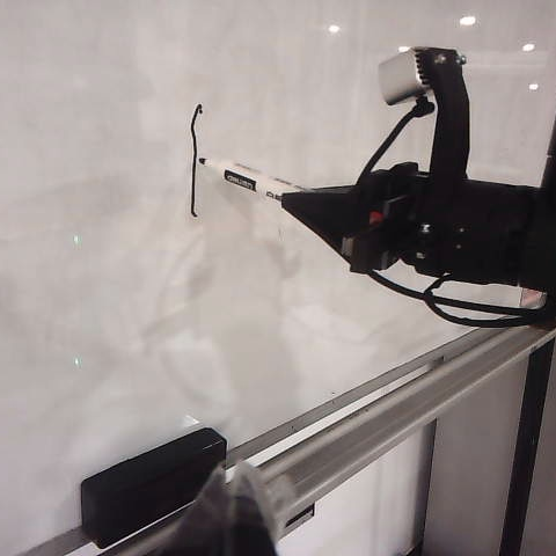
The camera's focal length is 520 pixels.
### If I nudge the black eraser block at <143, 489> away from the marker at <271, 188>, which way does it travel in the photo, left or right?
left

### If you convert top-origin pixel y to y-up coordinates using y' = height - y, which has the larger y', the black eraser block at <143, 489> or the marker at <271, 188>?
the marker

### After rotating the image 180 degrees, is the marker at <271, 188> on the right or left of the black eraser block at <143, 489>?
left

